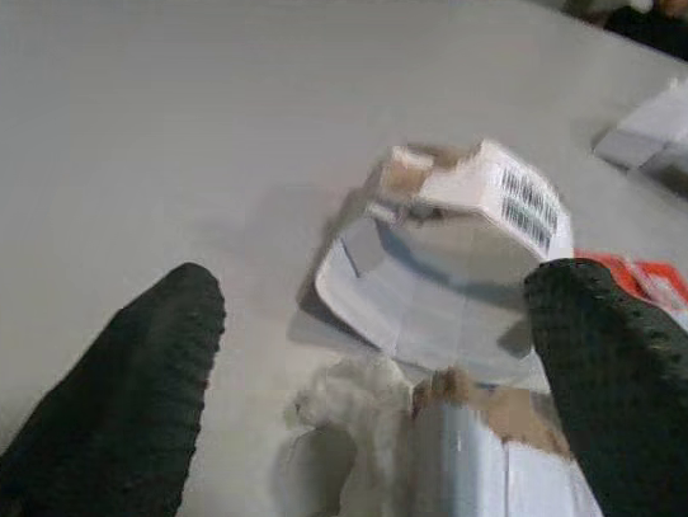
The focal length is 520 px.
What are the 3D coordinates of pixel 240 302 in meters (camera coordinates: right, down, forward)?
(-0.040, 0.017, 0.195)

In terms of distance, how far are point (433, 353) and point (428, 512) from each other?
0.09 meters

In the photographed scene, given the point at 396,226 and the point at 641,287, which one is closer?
the point at 396,226

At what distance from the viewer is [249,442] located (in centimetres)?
15.1

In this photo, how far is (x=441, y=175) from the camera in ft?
0.70

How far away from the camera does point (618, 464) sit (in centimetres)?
7.2

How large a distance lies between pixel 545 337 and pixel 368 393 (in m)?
0.09

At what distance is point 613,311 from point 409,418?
0.07 metres

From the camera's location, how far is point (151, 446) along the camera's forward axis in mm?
66

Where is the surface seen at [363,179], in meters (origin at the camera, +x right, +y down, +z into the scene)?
(0.011, -0.045, 0.294)

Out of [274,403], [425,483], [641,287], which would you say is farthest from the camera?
[641,287]

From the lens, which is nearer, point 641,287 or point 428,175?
point 428,175

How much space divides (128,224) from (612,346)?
190 millimetres

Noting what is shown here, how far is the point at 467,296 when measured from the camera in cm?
22.4

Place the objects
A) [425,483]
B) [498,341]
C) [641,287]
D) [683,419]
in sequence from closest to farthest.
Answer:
[683,419] < [425,483] < [498,341] < [641,287]

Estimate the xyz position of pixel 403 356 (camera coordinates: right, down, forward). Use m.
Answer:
(0.021, 0.036, 0.193)

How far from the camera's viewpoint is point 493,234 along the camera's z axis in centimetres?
19.7

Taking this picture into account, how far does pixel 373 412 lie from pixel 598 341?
8.4cm

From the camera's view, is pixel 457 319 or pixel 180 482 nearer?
pixel 180 482

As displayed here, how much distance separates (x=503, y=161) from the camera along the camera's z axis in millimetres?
224

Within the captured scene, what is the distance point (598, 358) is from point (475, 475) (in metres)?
0.05

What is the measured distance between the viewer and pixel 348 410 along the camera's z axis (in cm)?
16.8

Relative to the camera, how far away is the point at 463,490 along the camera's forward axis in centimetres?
11.5
